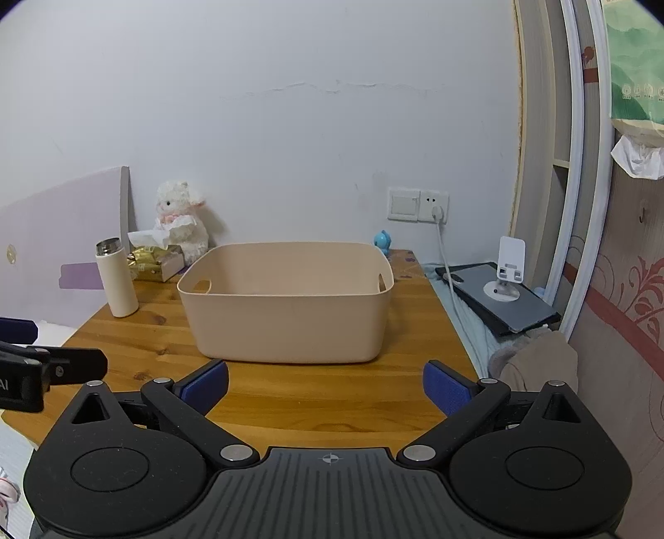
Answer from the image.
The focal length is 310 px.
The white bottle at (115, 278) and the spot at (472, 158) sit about 91.7 cm from each other.
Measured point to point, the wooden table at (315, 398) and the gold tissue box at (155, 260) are 54.5 cm apart.
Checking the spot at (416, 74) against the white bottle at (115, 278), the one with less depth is the white bottle at (115, 278).
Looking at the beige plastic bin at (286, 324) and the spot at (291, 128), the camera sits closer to the beige plastic bin at (286, 324).
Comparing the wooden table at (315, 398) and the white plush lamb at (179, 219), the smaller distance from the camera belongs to the wooden table.
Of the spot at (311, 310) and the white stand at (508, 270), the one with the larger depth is the white stand at (508, 270).
